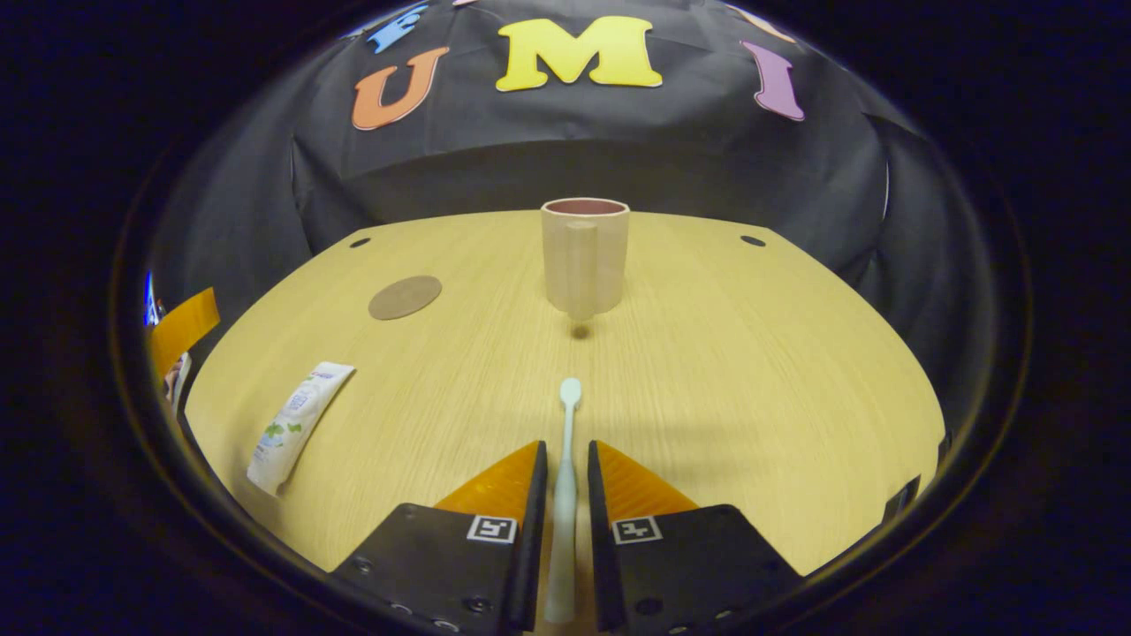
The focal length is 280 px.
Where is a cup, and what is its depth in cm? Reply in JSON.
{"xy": [583, 257], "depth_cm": 18.0}
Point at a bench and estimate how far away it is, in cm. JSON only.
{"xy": [750, 371], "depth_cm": 18.5}
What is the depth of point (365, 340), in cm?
21.9
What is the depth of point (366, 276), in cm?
33.8
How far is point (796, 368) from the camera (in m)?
0.18
